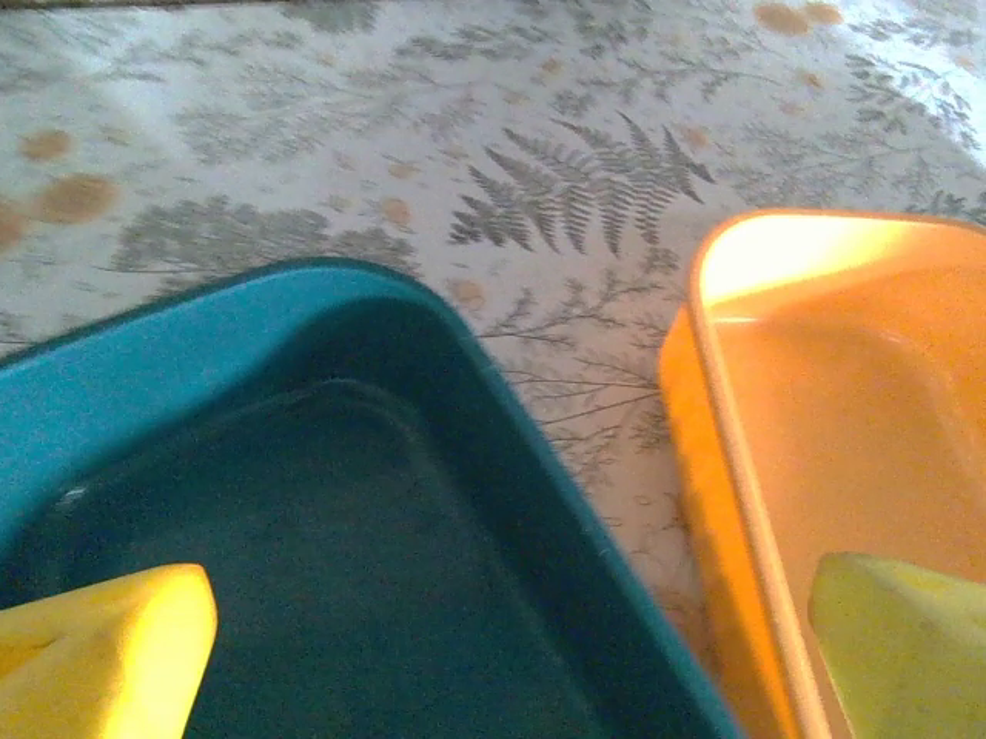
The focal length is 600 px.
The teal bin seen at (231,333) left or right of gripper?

Left

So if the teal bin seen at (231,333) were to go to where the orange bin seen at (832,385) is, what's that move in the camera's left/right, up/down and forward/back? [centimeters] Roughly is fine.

24 cm right / 2 cm down / 8 cm forward

